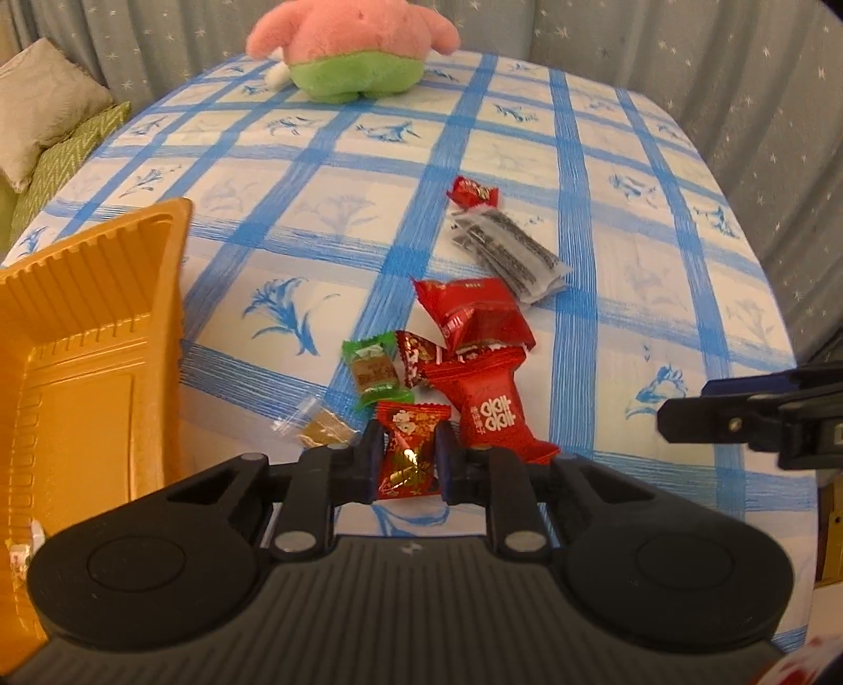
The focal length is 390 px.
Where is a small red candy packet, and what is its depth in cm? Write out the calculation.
Pixel: (410, 454)
Endpoints: (413, 403), (413, 497)
Size in the image = 497 − 403 = 94 px
Real size ≈ 3.8 cm
Distance = focal length × real size / size in the image = 390 × 3.8 / 94 = 15.8 cm
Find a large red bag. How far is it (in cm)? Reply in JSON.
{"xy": [474, 315], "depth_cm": 19.4}
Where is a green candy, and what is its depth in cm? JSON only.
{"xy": [375, 372], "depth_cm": 19.2}
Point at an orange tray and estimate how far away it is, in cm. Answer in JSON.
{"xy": [90, 338], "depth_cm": 20.9}
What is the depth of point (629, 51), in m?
0.49
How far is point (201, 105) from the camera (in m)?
0.42
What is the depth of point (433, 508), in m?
0.17
